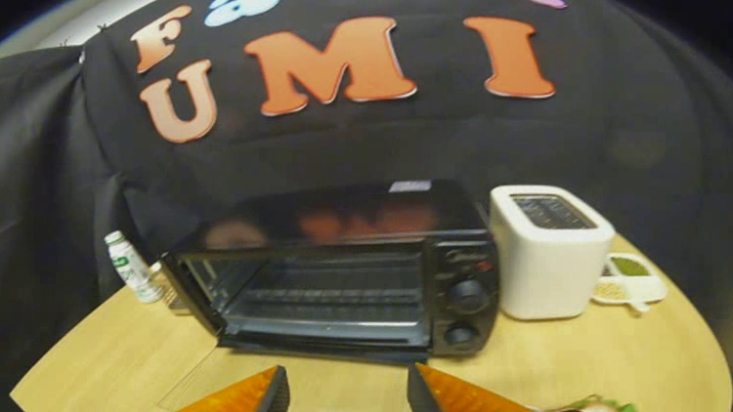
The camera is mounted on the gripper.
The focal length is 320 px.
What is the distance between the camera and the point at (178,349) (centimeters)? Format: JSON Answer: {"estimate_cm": 39.7}
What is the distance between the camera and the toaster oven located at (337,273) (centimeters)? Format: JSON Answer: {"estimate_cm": 48.8}
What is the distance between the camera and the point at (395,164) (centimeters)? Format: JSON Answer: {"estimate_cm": 74.3}
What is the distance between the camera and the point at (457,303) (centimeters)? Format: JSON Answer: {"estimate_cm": 24.7}
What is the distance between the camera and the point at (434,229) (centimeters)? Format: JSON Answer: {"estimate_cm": 26.9}
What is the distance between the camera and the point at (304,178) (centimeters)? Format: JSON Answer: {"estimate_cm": 80.5}
